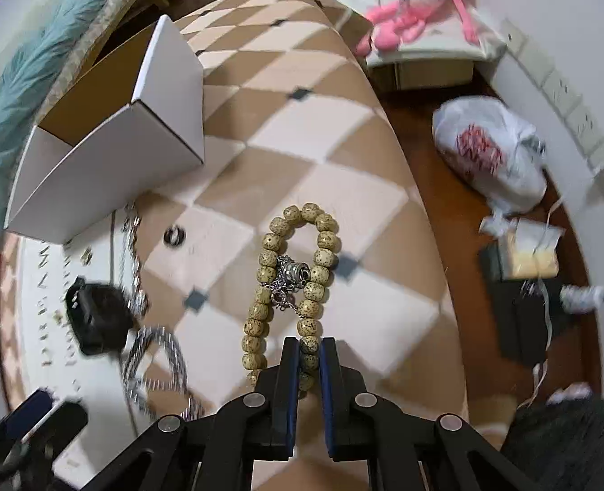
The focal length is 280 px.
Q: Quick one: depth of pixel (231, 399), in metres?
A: Roughly 0.128 m.
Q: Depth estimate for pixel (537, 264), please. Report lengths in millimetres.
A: It's roughly 403 mm from the lens.
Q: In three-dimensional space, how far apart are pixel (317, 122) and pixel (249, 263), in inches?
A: About 3.7 in, straight-line.
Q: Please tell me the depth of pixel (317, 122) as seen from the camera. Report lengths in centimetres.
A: I'd estimate 15.8 cm.
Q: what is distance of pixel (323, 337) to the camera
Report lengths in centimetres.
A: The camera is 12.7 cm from pixel (323, 337).
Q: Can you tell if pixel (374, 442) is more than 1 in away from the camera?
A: yes
